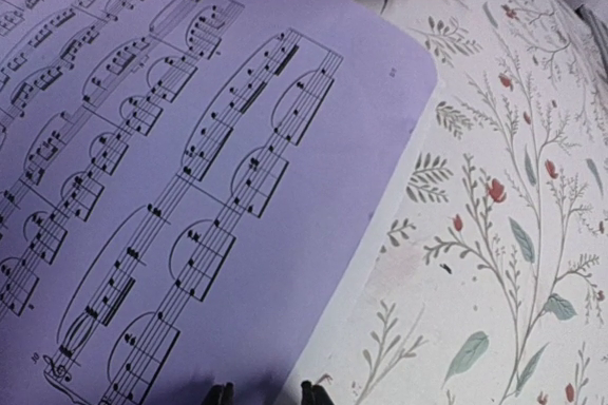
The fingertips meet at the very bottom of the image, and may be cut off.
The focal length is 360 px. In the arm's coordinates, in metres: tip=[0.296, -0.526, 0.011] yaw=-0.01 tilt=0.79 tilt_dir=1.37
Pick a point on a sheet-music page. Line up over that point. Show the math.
Sheet-music page: at (168, 146)
Where the gripper would land: (265, 397)
Offset right in the picture ~ -0.033 m
Offset up in the picture ~ 0.079 m
Picture right, in the arm's axes = (cos(yaw), sin(yaw)) = (cos(-0.01), sin(-0.01)) = (1.000, -0.010)
Picture up, in the arm's axes = (-sin(yaw), cos(yaw)) = (0.010, 1.000)
Move = offset right * picture right + offset up * picture up = -0.033 * (1.000, -0.010) + 0.079 * (0.010, 1.000) = (-0.032, 0.079) m
Goal = tip + move = (0.296, -0.526) + (-0.032, 0.079) = (0.264, -0.447) m
Distance to move = sqrt((-0.032)**2 + 0.079**2) = 0.085 m
Lined up to begin with (within 0.02 m)? 0.085 >= 0.02, so no
